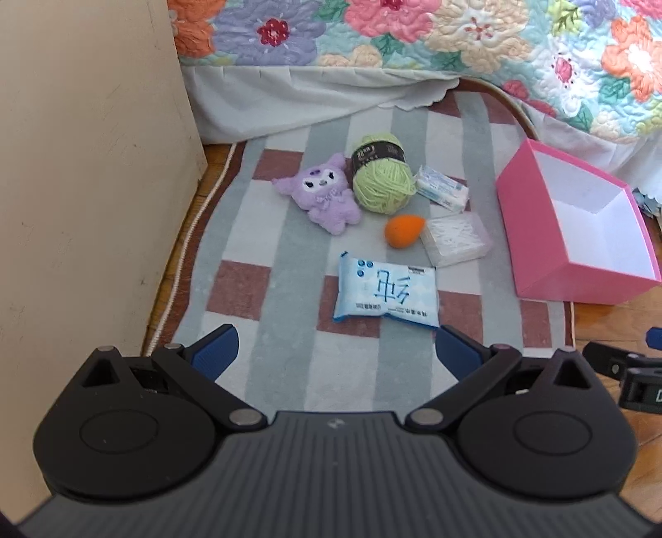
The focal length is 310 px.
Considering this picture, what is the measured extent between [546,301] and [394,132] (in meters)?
0.366

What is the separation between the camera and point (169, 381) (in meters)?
0.074

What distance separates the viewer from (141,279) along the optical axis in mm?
299

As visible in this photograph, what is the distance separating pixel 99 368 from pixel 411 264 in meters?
0.357

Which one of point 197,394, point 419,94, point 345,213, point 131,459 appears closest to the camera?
point 131,459

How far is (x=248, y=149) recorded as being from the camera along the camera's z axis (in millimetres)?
466

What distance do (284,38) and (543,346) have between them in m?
0.565

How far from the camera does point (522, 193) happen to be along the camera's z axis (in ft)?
1.241

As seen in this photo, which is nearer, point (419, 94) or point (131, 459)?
point (131, 459)

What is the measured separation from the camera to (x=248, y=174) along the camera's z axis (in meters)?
0.440

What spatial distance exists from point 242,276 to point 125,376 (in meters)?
0.296

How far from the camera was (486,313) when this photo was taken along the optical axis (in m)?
0.357

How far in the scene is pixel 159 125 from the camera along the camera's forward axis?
288 mm

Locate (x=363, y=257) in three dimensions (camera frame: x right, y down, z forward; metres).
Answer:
(0.036, 0.003, 0.383)

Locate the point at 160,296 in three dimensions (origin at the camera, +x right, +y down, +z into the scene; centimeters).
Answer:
(-21.5, 5.2, 33.7)

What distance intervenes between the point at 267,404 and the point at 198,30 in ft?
1.539

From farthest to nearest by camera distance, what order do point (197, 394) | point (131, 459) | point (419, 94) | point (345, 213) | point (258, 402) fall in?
point (419, 94)
point (345, 213)
point (258, 402)
point (197, 394)
point (131, 459)

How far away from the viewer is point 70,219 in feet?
0.589

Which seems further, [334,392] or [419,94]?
[419,94]

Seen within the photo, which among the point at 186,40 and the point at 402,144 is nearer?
the point at 186,40

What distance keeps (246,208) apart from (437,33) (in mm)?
381

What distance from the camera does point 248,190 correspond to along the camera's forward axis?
1.393ft

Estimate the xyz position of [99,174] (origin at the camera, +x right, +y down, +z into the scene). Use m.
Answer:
(-0.207, -0.071, 0.207)
